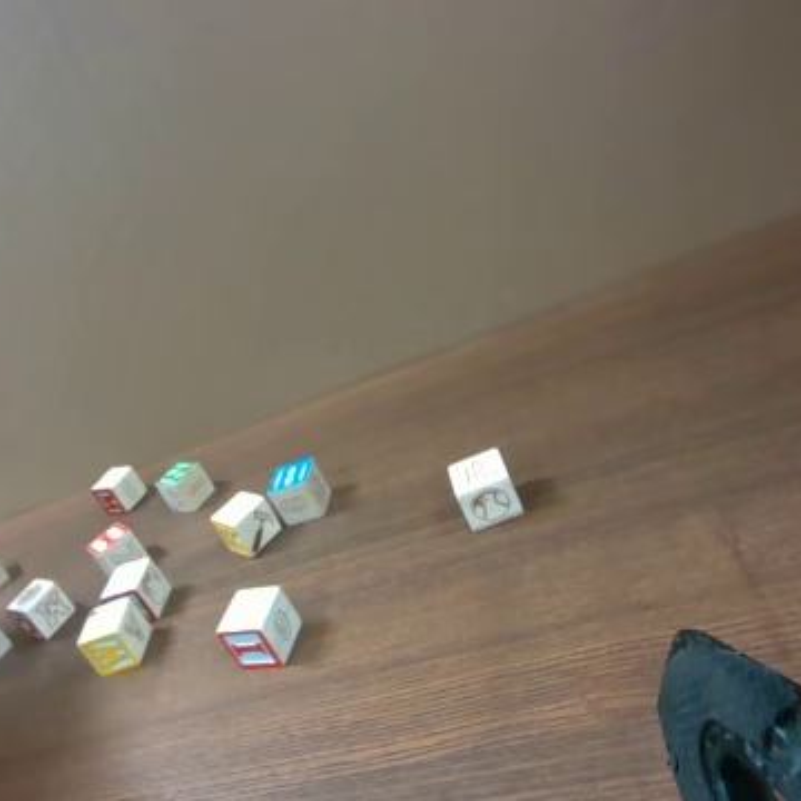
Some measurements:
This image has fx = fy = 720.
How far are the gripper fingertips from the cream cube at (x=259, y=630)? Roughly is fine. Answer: 28 centimetres.
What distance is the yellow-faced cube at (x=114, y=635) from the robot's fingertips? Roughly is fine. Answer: 36 centimetres.
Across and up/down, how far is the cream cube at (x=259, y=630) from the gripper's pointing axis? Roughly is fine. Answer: Move the gripper 3 centimetres to the left and 19 centimetres down.
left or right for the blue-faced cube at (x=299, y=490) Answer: Left.
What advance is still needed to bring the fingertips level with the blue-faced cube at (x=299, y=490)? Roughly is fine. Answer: 33 centimetres.
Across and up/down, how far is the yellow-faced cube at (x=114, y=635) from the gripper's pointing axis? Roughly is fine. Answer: Left: 12 centimetres, down: 23 centimetres.
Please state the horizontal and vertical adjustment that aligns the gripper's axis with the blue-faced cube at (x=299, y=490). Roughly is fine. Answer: Left: 1 centimetre, down: 18 centimetres.
